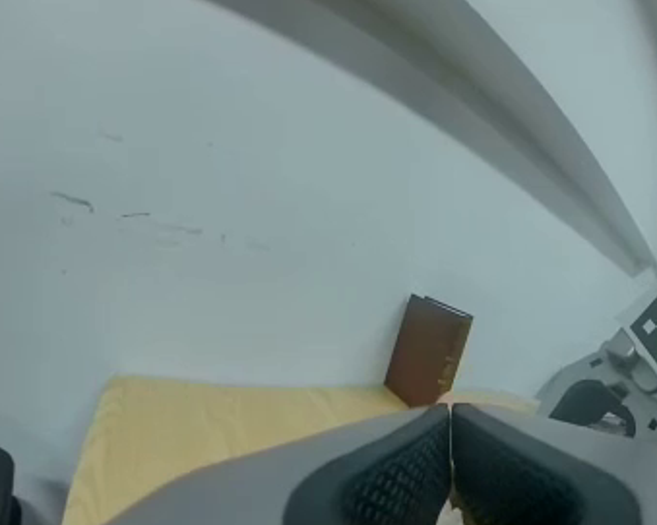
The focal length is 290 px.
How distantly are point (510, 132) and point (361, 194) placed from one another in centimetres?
49.9

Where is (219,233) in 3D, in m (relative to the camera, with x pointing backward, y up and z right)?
(-0.476, 0.044, -0.169)

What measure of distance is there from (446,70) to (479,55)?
0.304 ft

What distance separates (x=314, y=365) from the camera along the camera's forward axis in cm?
57.1

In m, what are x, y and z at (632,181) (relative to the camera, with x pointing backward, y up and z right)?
(-0.766, 0.378, 1.247)

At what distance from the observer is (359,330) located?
1.947 ft

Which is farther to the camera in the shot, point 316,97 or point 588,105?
point 588,105

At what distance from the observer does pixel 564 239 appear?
852 millimetres

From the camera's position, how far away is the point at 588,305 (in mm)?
1041

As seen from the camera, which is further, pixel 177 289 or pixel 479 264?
pixel 479 264

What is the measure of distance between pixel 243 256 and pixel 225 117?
0.21 meters

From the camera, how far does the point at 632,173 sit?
759mm

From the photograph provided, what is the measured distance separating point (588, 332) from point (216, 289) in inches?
65.32

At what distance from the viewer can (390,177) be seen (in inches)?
22.09

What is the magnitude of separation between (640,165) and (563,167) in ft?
2.10

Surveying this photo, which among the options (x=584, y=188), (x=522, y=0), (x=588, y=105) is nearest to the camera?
(x=522, y=0)

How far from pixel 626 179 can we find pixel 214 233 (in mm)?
1384

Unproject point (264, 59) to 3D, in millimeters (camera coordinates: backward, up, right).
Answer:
(-444, 322, -124)

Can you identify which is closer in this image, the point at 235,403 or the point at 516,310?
the point at 235,403

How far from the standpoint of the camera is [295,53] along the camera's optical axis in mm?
457

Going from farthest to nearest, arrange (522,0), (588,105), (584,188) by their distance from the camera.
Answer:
(584,188) → (588,105) → (522,0)

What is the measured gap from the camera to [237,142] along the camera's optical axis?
1.510ft

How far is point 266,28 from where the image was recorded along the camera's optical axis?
0.43 m
